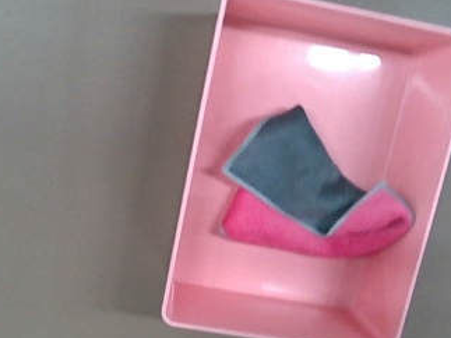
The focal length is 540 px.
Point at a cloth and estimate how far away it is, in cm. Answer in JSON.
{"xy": [309, 196], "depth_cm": 58.0}
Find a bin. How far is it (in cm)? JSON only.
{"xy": [274, 320], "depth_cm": 56.5}
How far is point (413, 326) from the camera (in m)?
0.643
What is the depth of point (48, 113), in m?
0.578
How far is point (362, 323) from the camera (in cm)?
59.6
